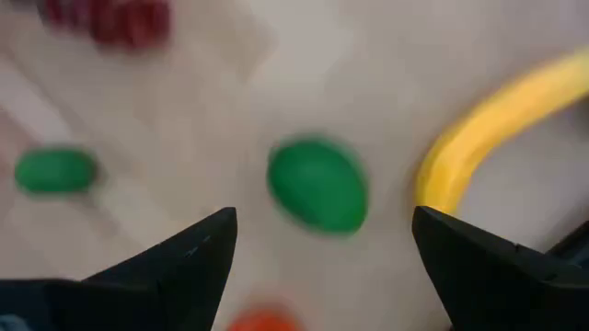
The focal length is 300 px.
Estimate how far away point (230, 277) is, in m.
0.28
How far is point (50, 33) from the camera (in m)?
0.28
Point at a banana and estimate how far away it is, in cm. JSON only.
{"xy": [547, 90], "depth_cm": 19.7}
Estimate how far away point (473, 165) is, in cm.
20.8
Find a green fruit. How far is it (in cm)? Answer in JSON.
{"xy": [316, 177], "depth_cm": 19.7}
